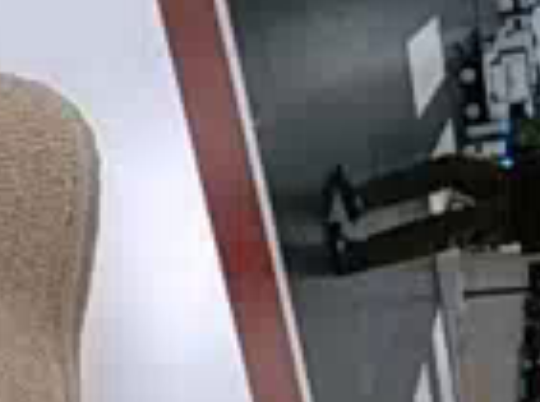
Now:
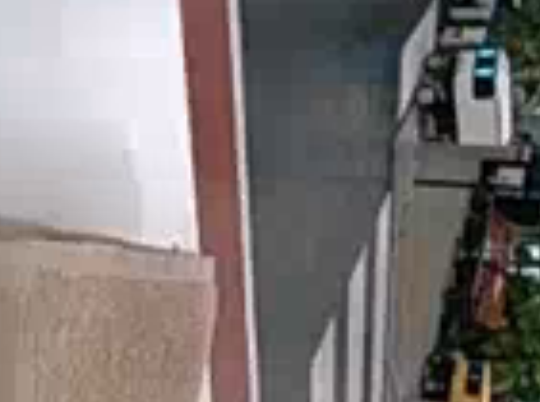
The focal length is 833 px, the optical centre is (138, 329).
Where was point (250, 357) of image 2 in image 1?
out of view
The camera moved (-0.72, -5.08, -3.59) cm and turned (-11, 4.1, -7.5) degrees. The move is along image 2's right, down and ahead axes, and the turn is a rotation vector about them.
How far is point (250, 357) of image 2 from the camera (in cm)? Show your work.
Match in image 1: out of view, so can't triangulate
Depth by eye ~ 366.5 cm
